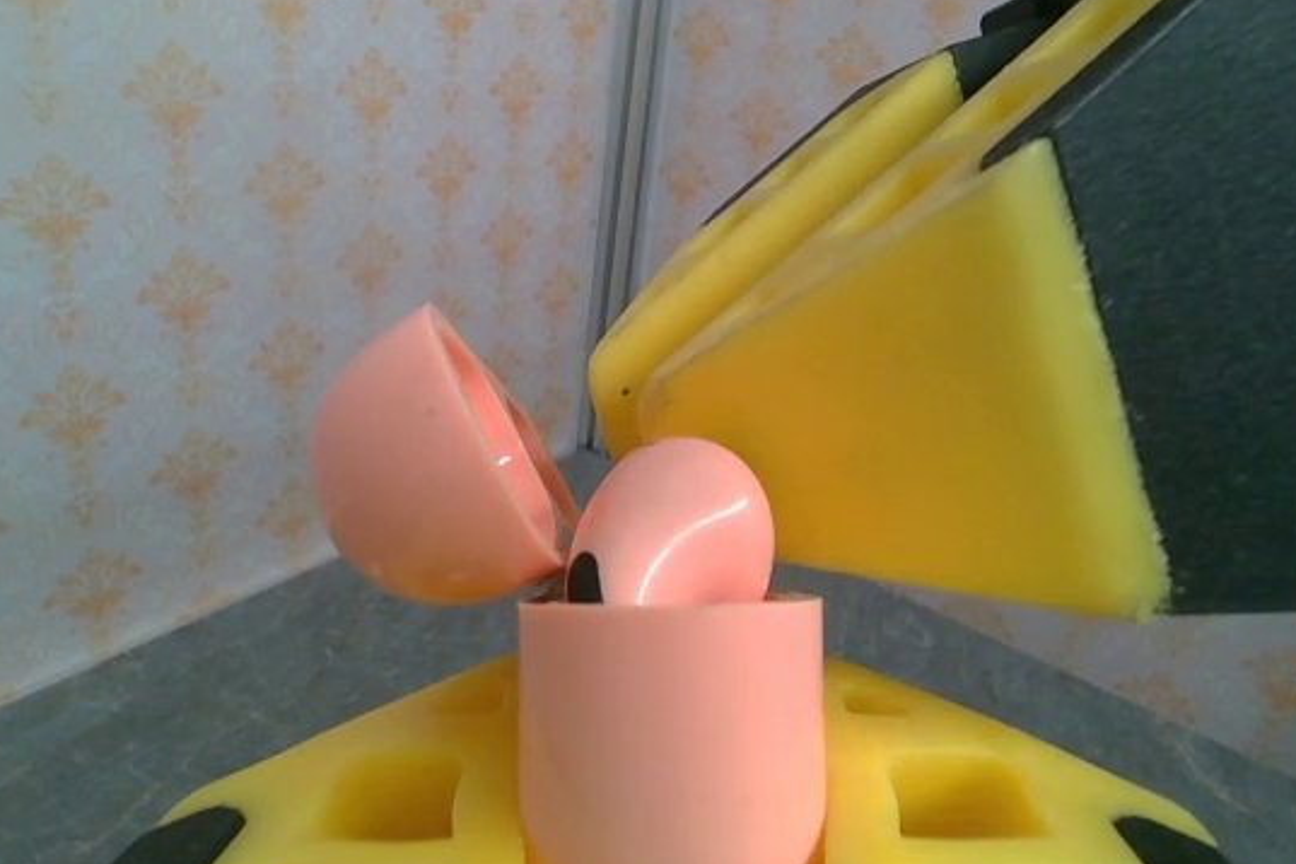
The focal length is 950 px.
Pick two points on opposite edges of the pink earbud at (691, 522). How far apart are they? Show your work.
Real size ~ 1.4 cm
Edge pixels: (580, 522), (771, 522)
Size in pixels = 771 - 580 = 191 px
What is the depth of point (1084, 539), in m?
0.066
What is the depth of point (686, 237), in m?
0.886
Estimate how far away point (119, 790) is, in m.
0.504
